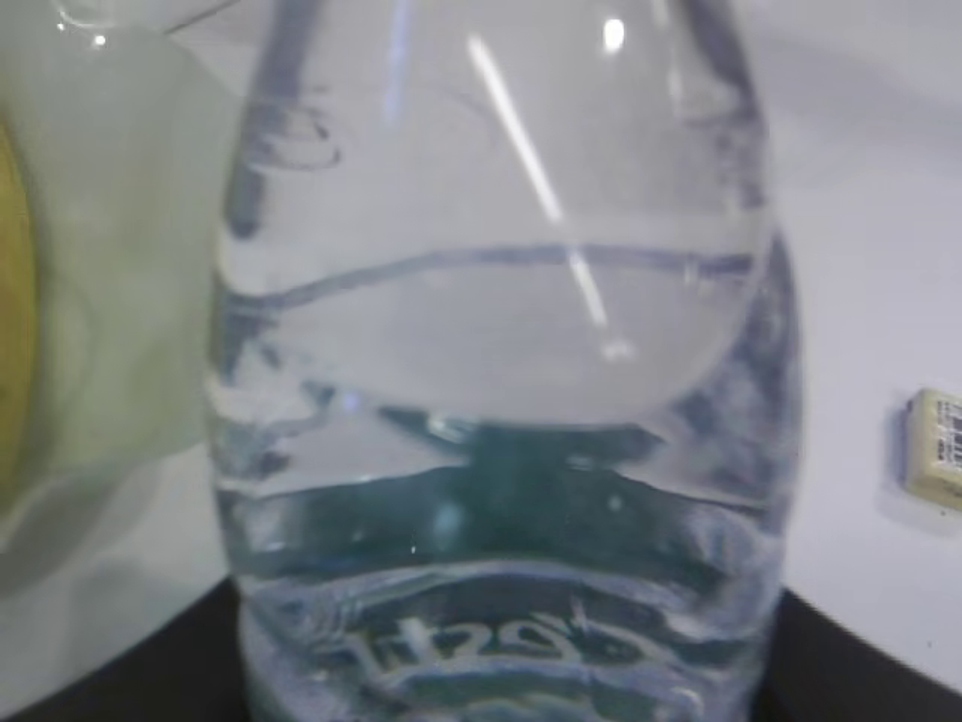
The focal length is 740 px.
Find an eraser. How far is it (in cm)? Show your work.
Pixel: (934, 445)
Endpoints: (931, 388), (931, 503)
Apparent size = 503 - 388 = 115 px
Physical size ≈ 3.5 cm
Distance = focal length × physical size / apparent size = 740 × 3.5 / 115 = 22.5 cm
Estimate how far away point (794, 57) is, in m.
0.353
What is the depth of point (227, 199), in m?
0.271
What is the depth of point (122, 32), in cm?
32.5
